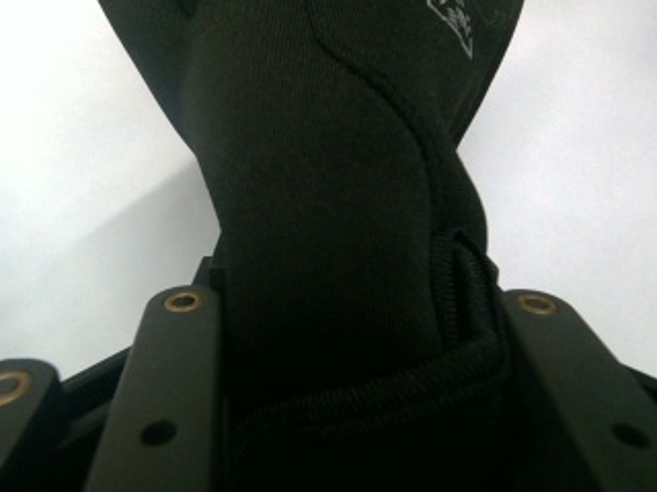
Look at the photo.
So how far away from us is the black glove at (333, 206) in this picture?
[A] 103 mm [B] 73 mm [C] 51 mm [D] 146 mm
B
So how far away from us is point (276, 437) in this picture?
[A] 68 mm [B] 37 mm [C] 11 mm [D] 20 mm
A
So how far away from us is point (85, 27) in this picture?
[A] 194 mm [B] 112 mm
A
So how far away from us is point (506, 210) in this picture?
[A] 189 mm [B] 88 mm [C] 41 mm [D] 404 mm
A
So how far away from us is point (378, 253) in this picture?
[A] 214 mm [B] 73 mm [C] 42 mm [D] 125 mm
B
